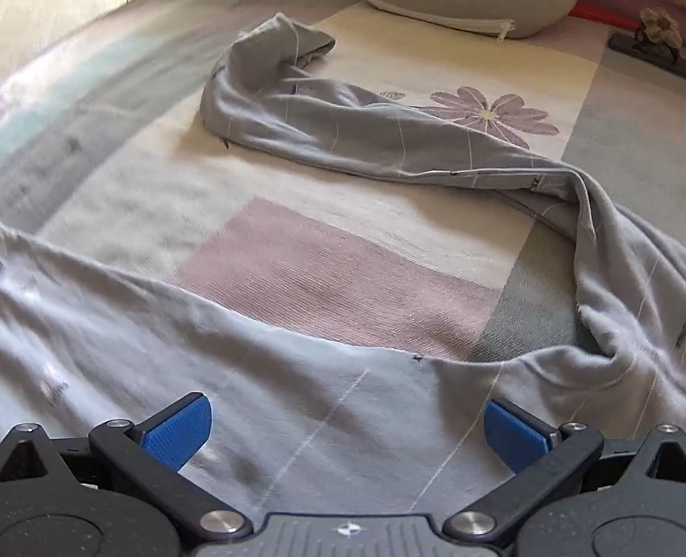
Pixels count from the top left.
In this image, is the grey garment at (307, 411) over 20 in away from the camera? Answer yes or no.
No.
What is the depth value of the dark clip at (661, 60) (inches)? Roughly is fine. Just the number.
15
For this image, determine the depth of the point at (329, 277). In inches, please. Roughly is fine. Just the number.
9
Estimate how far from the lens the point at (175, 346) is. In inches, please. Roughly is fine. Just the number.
8
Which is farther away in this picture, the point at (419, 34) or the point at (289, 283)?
point at (419, 34)
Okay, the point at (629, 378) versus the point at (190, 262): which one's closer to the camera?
point at (629, 378)
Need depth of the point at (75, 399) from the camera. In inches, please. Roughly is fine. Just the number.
8
